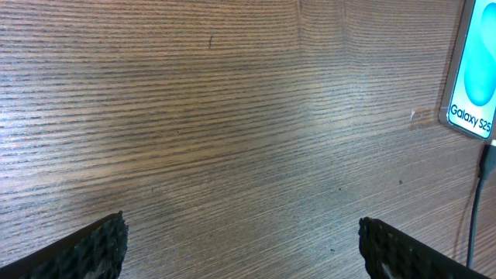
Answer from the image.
**What is the distance between the camera and the phone?
A) 221 mm
B) 420 mm
C) 797 mm
D) 1513 mm**
A

**I need to center on the phone. Shift left or right?
A) right
B) left**
A

